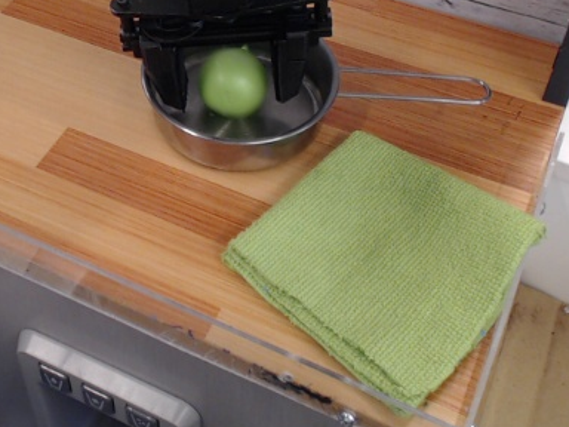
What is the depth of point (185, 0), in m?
0.415
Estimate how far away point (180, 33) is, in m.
0.427
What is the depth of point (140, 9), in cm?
41.5
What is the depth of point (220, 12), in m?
0.407
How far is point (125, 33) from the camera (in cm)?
43.0
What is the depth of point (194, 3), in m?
0.403
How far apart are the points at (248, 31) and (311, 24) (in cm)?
3.0
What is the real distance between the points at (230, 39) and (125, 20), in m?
0.051
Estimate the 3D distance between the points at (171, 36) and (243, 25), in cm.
3.5
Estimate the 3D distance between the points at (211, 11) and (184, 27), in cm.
2.7
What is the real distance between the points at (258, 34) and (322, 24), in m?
0.030
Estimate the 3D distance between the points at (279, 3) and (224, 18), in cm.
2.6
